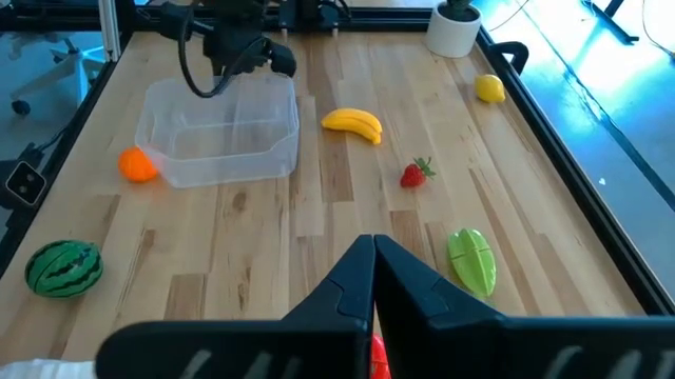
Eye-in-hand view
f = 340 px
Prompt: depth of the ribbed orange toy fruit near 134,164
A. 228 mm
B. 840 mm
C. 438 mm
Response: C.

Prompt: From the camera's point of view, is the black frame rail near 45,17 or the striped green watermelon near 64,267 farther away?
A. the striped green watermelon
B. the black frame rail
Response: B.

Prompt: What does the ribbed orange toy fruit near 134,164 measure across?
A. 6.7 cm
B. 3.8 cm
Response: B.

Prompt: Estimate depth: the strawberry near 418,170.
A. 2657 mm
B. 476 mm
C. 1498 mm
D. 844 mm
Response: B.

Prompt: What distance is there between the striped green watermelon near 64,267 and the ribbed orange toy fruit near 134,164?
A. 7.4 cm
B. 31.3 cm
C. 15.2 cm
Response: C.

